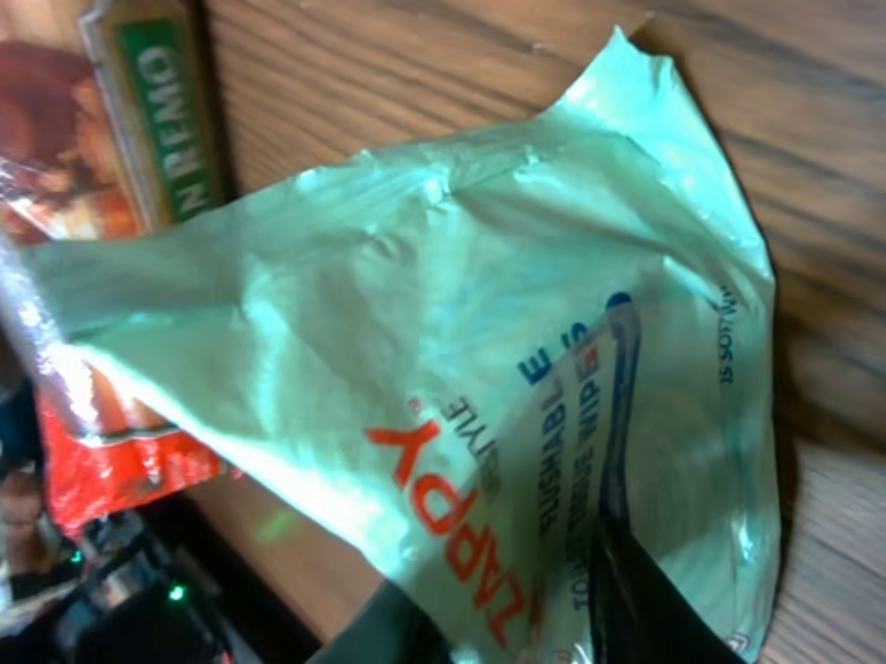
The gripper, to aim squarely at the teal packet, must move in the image up.
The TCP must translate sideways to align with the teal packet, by 1.0 centimetres left.
